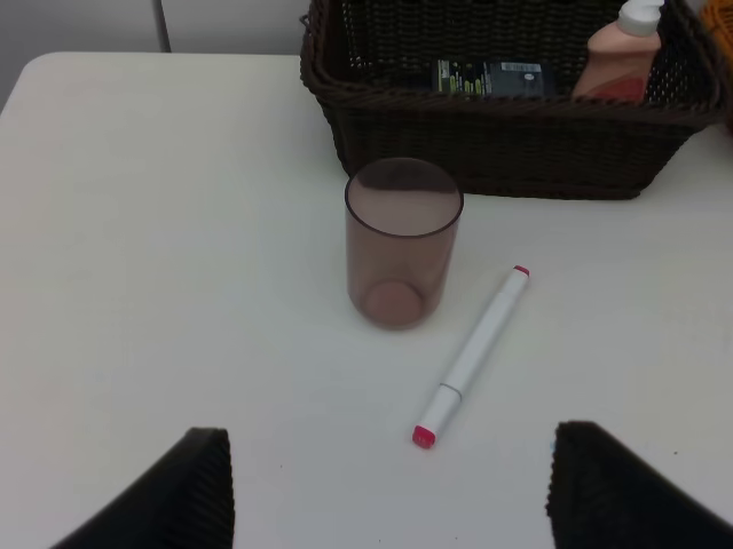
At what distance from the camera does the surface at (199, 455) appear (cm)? 10.6 centimeters.
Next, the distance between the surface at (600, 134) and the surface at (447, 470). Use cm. Roughly 25.0 centimeters in a straight line.
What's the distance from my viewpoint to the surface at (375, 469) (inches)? Depth: 15.6 inches.
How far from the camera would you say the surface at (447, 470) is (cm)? Close to 39.7 centimeters.
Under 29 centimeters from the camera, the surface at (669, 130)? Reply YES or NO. NO.
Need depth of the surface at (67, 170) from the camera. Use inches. Close to 21.3 inches.
